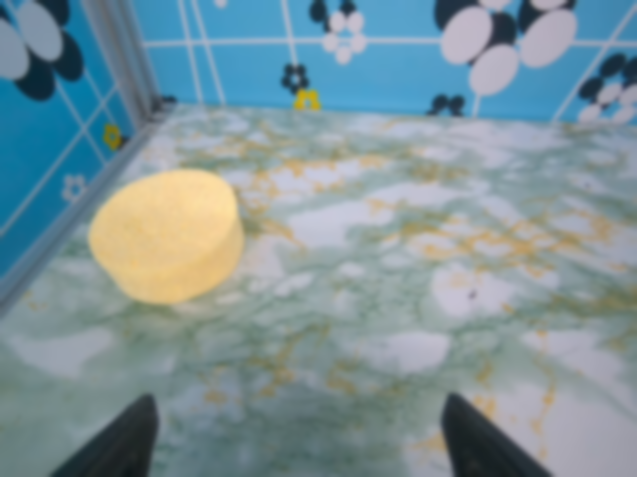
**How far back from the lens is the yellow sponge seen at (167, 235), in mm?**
about 198 millimetres

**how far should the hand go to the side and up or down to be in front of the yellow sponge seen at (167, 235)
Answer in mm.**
left: 86 millimetres, up: 3 millimetres

